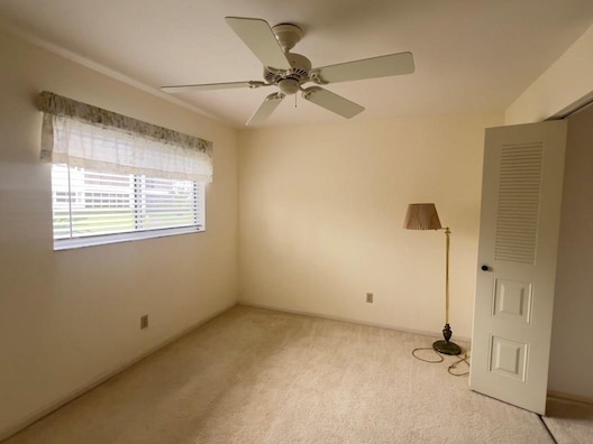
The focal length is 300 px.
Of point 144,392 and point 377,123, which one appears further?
point 377,123

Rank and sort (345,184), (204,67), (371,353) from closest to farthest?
1. (204,67)
2. (371,353)
3. (345,184)

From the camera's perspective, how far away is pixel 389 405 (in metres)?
2.09

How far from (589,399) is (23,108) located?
168 inches

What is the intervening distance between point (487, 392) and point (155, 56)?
3.34 metres

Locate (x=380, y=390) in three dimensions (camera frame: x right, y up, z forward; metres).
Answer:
(0.65, -1.29, 2.26)

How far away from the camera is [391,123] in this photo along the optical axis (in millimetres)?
3219

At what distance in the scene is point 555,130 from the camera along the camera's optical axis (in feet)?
6.13

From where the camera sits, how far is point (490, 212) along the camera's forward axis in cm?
210

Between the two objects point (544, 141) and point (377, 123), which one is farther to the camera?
point (377, 123)

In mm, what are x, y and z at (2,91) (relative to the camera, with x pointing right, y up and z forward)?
(-1678, 750, 1759)

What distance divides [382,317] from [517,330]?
1.49 meters

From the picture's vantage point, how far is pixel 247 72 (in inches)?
84.4

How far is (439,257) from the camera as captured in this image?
3.12 meters

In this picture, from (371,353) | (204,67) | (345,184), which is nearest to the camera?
(204,67)

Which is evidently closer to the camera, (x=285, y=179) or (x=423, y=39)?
(x=423, y=39)

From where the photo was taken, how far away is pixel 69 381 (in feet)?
7.03

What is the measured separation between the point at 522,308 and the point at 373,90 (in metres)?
1.98

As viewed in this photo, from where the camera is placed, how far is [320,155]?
3530mm

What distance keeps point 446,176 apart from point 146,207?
2.99 meters

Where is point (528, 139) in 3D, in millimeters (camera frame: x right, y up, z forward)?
(1570, 558, 1957)

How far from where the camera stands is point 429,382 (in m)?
2.35

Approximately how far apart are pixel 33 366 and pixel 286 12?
8.42 ft
